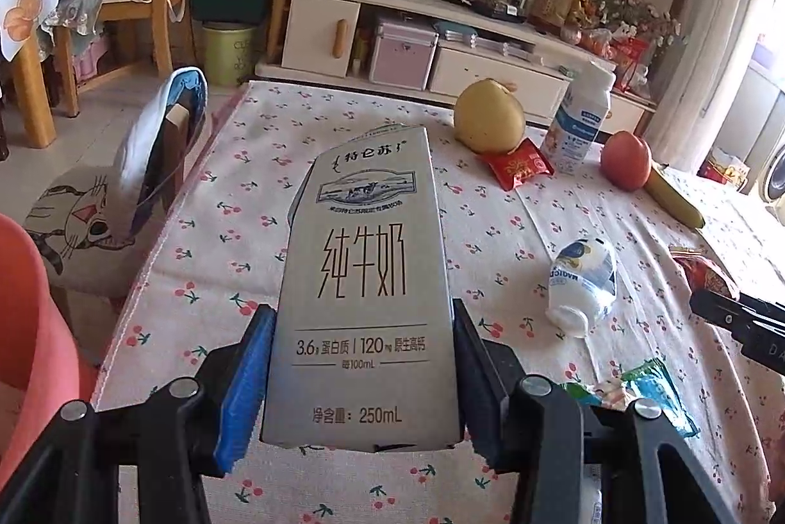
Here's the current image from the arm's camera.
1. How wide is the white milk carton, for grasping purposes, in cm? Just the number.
4.9
